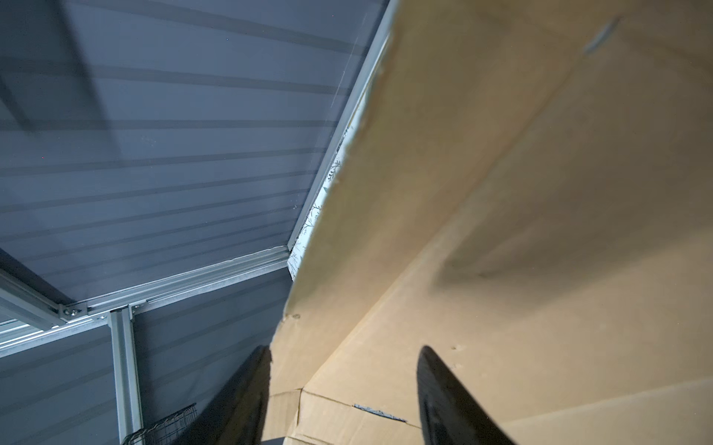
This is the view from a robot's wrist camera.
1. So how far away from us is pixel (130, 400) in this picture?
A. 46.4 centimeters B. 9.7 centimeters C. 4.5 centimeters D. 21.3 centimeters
A.
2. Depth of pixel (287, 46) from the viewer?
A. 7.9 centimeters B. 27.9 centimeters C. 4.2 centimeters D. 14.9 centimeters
B.
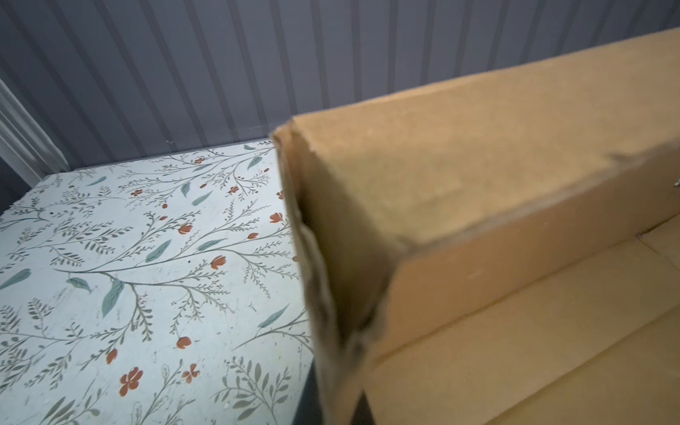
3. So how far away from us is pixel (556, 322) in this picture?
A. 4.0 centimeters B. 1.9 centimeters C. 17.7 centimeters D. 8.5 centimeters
C.
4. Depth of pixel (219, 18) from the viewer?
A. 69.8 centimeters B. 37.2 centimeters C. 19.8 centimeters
B.
